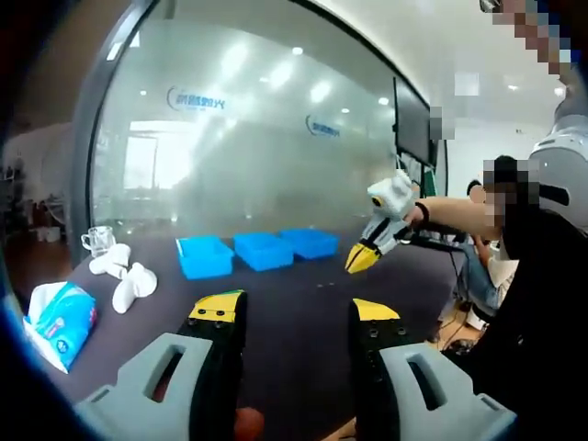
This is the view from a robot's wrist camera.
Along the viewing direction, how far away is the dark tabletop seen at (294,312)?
Approx. 0.308 m
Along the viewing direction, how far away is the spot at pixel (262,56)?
Approx. 0.680 m
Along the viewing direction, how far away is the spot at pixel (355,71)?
Approx. 1.008 m
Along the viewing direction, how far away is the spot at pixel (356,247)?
Approx. 0.372 m
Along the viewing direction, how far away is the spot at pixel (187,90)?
Approx. 0.549 m
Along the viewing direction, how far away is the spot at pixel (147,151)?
Approx. 0.510 m
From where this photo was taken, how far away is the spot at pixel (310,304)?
Approx. 0.339 m
